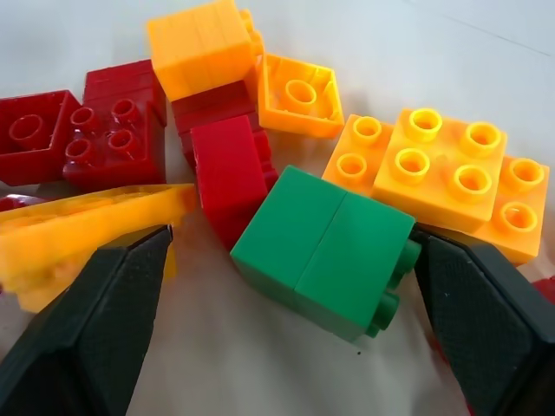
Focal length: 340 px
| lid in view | NO. |
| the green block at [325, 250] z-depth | 3.3 in. |
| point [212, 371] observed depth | 3.7 in. |
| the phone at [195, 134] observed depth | Can't see any phone. |
